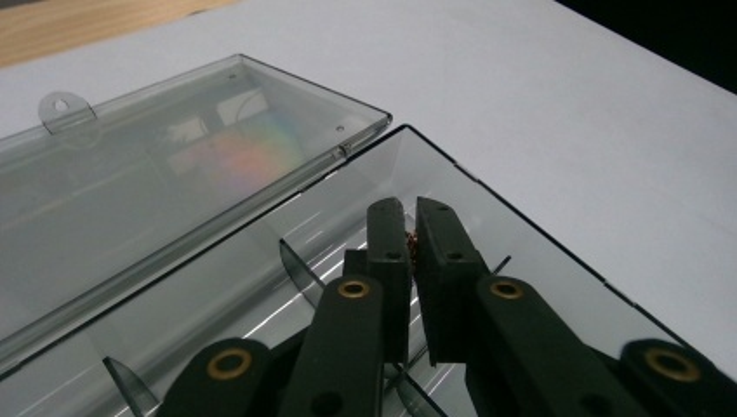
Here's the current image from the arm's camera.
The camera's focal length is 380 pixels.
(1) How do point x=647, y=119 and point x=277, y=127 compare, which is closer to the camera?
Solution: point x=277, y=127
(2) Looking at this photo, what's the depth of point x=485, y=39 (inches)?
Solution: 10.8 in
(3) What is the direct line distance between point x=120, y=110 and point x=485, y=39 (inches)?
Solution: 9.4 in
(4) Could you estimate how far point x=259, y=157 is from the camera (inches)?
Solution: 7.1 in
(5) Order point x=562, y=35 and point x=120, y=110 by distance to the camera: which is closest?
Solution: point x=120, y=110
